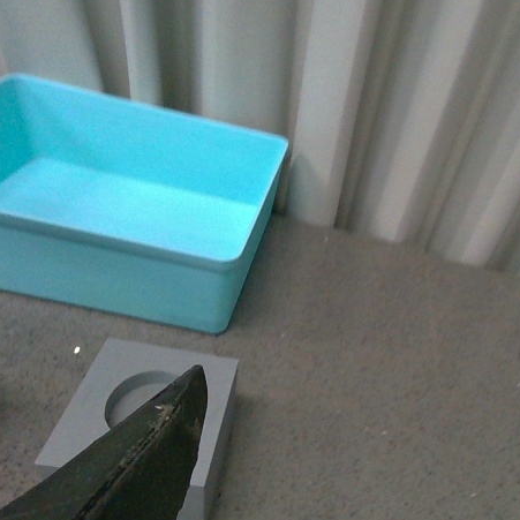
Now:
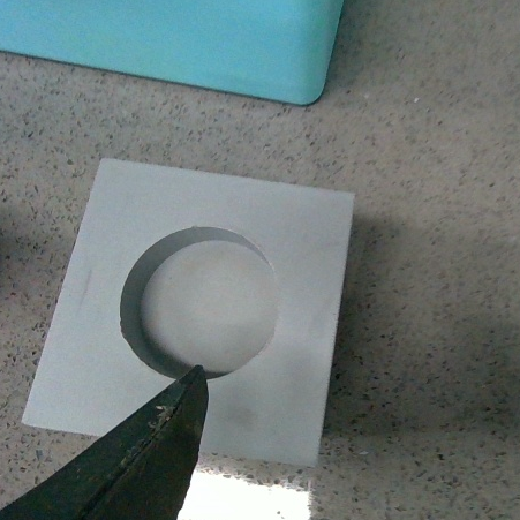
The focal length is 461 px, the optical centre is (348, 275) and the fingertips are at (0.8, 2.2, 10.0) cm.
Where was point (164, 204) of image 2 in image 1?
[136, 360]
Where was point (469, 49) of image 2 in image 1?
[315, 310]
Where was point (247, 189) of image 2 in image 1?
[181, 355]
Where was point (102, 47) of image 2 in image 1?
[94, 294]
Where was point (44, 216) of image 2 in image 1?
[28, 389]
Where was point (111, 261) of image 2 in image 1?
[102, 385]
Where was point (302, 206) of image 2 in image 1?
[210, 365]
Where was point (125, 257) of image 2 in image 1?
[111, 384]
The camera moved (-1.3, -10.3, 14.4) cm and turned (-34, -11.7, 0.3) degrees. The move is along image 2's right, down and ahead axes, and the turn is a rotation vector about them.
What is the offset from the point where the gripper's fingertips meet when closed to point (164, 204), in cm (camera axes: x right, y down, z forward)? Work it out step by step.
Same point in image 1: (136, 360)
Lens distortion: small
With the camera's turn undone = (136, 360) rotated by (34, 11.7, -0.3) degrees = (233, 78)
Parallax in y = 78 - 204 = -126 px
Pixels from centre = 78 - 275 = -197 px
Depth = (focal length · move down - pixels from centre · move ahead) / parallax = (461 · (-10.3) - (-197) · 14.4) / (-126) = (-4748.3 - (-2836.8)) / (-126) = -1911.5 / (-126) = 15.2 cm
Right of the camera = (x - centre x) · depth / focal length = (164 - 348) · 15.2 / 461 = -6.1 cm
Down from the camera = (y - centre y) · depth / focal length = (204 - 275) · 15.2 / 461 = -2.3 cm
Offset = (right, down, depth) - fingertips = (-6.1, -2.3, 15.2) - (0.8, 2.2, 10.0) = (-6.9, -4.5, 5.2) cm
If I closed now, would that point be between the fingertips? no
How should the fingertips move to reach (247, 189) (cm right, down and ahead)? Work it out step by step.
Same point in image 1: (181, 355)
Lens distortion: small
With the camera's turn undone = (181, 355) rotated by (34, 11.7, -0.3) degrees = (275, 71)
Parallax in y = 71 - 189 = -118 px
Pixels from centre = 71 - 275 = -204 px
Depth = (focal length · move down - pixels from centre · move ahead) / parallax = (461 · (-10.3) - (-204) · 14.4) / (-118) = (-4748.3 - (-2937.6)) / (-118) = -1810.7 / (-118) = 15.3 cm
Right of the camera = (x - centre x) · depth / focal length = (247 - 348) · 15.3 / 461 = -3.4 cm
Down from the camera = (y - centre y) · depth / focal length = (189 - 275) · 15.3 / 461 = -2.9 cm
Offset = (right, down, depth) - fingertips = (-3.4, -2.9, 15.3) - (0.8, 2.2, 10.0) = (-4.2, -5.1, 5.3) cm
If I closed now, would that point be between the fingertips? no
